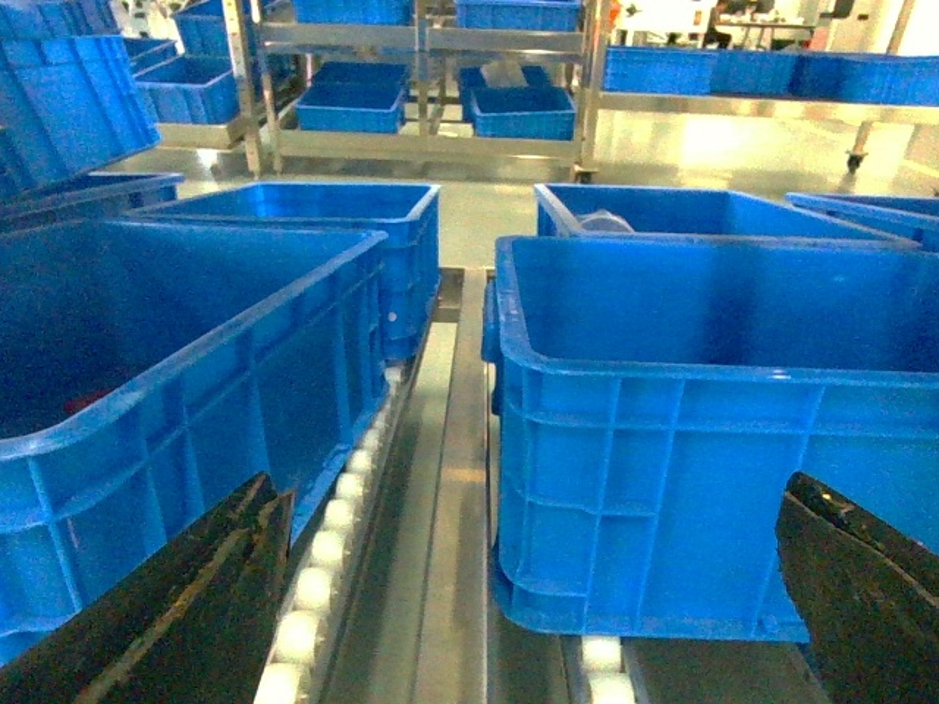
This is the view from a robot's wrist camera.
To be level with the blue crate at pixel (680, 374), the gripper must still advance 14.0 centimetres.
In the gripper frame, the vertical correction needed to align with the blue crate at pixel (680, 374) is 6.2 centimetres down.
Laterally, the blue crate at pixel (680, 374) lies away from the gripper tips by 7.7 centimetres to the right.
